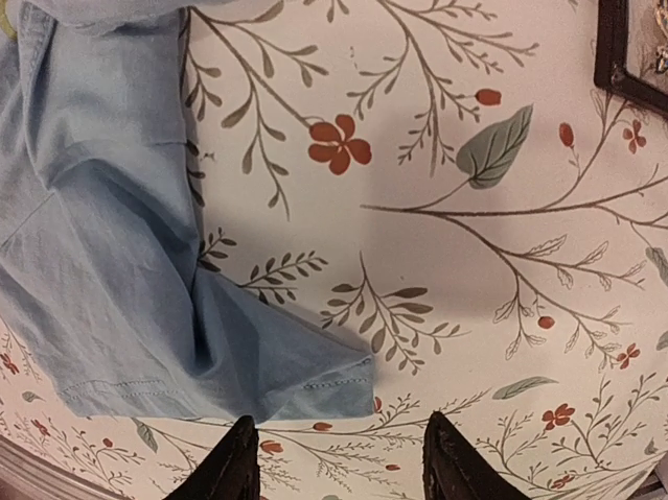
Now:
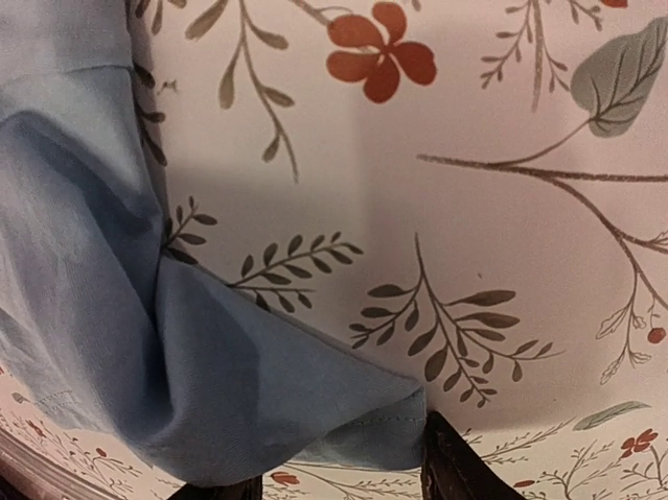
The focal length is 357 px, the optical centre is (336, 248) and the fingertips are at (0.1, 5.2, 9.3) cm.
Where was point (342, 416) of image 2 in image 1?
[315, 376]
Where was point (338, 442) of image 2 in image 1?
[312, 399]
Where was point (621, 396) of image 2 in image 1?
[527, 371]
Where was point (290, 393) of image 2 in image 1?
[279, 360]
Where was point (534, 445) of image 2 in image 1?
[463, 411]
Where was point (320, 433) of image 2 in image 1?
[302, 387]
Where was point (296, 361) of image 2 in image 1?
[283, 339]
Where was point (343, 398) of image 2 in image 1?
[315, 364]
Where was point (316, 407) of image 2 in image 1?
[296, 369]
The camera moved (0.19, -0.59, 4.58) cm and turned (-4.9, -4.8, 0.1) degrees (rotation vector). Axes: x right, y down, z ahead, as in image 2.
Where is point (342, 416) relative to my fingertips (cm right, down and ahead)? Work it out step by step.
In image 1: (315, 376)
Lens distortion: noticeable, but triangulation still works here
With the camera's turn undone = (315, 376) rotated by (4.9, 4.8, -0.1) degrees = (345, 342)
Parallax in y = 342 − 416 = -74 px
Pixels from centre = 342 − 248 = 94 px
Depth = (focal length × move down − pixels from centre × move ahead) / parallax = (357 × (-0.59) − 94 × 4.58) / (-74) = (-210.63 − 430.52) / (-74) = -641.15 / (-74) = 8.7 cm
Right of the camera ≈ 0.2 cm
Down from the camera ≈ 4.4 cm
Offset = (right, down, depth) − fingertips = (0.2, 4.4, 8.7) − (0.1, 5.2, 9.3) = (0.1, -0.8, -0.6) cm
Between the fingers? yes
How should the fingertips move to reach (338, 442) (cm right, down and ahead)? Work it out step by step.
In image 1: (312, 399)
Lens distortion: too large to triangulate
Depth by eye ≈ 8.8 cm
Right of the camera ≈ 0.1 cm
Down from the camera ≈ 5.3 cm
Offset = (right, down, depth) − fingertips = (0.1, 5.3, 8.8) − (0.1, 5.2, 9.3) = (0.0, 0.1, -0.5) cm
Between the fingers? yes
